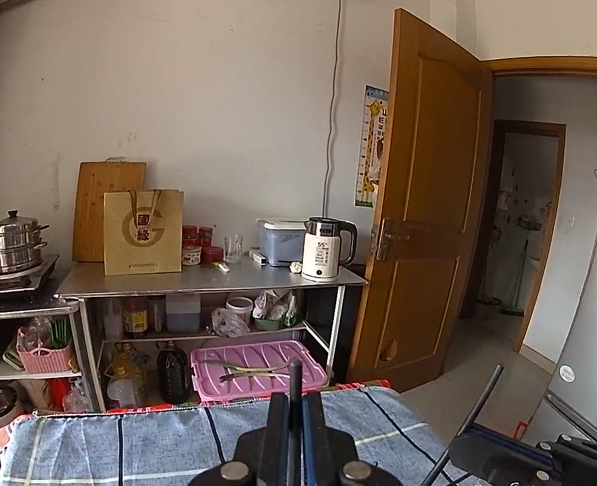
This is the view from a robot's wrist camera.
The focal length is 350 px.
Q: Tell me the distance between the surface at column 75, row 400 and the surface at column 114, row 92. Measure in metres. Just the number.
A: 1.35
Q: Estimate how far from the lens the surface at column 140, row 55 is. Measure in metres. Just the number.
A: 1.29
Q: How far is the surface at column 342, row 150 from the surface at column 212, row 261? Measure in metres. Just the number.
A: 0.88
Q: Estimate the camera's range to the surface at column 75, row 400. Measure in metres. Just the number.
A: 1.13
